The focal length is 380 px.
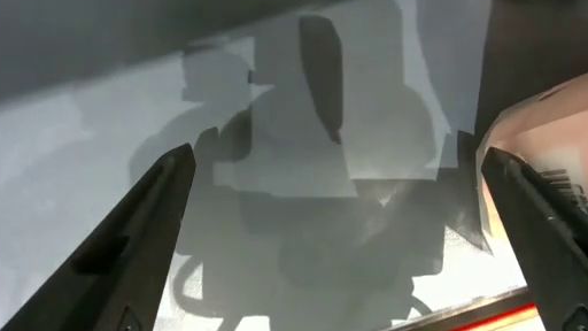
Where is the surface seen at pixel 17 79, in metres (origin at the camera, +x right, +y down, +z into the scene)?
(-0.113, -0.035, 0.161)

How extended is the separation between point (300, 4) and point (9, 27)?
121mm

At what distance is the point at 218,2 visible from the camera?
162 mm

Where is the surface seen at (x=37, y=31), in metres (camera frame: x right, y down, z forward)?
(-0.106, -0.055, 0.163)

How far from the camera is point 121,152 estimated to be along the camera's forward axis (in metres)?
0.159

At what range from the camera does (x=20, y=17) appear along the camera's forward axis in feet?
0.536

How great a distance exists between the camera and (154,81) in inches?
6.27

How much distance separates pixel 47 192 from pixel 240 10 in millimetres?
109

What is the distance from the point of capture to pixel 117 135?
159 millimetres

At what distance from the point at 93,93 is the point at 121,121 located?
0.016 metres

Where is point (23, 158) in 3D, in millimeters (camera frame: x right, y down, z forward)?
(-110, -3, 159)

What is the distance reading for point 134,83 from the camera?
0.523ft

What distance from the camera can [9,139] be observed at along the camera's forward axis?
0.523 ft

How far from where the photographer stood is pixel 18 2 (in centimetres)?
16.4

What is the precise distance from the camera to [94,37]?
0.530ft

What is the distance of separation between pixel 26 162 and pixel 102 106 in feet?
0.125
